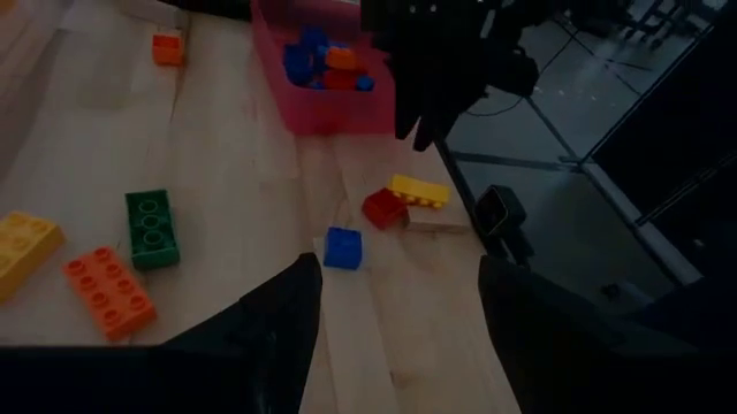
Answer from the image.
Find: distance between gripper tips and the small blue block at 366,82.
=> 450 mm
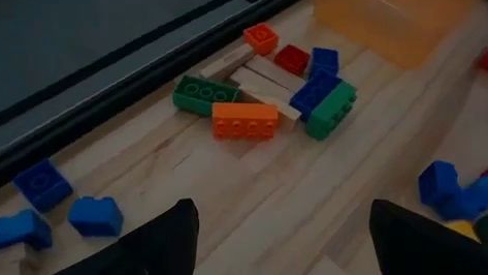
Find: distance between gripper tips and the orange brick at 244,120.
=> 225 mm
